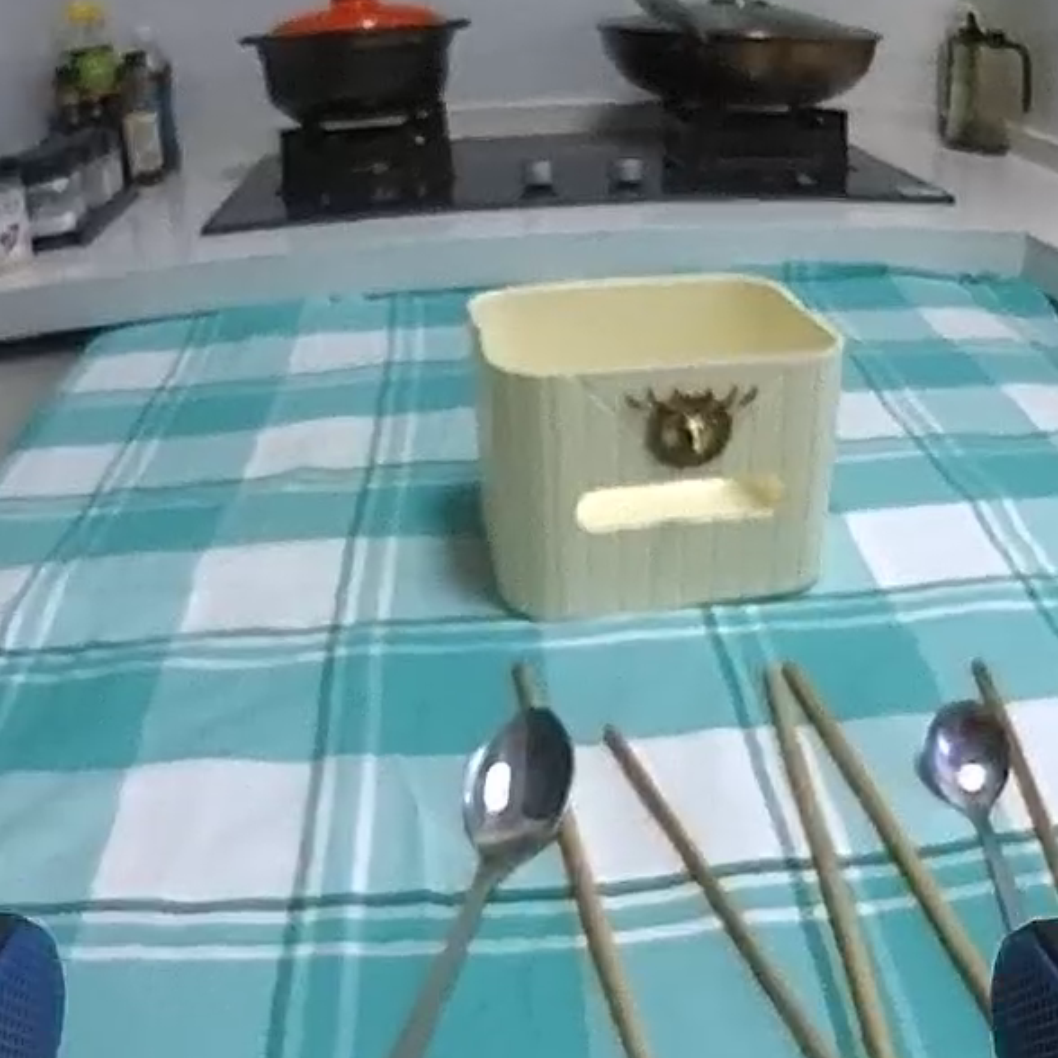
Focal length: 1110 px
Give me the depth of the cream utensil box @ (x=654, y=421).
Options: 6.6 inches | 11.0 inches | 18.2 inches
18.2 inches
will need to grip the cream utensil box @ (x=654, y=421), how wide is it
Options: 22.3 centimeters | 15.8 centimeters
15.8 centimeters
